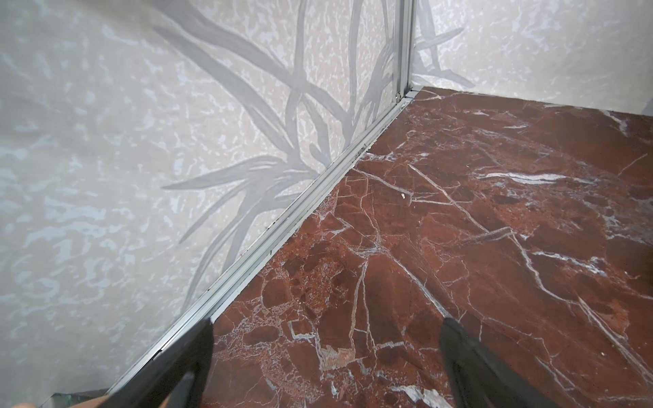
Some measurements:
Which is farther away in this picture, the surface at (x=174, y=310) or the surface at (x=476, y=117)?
The surface at (x=476, y=117), by depth.

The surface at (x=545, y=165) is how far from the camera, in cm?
About 30.7 centimeters from the camera.

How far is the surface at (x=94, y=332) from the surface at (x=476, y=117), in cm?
I'd say 60.4 centimeters.

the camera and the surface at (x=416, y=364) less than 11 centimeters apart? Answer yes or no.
no

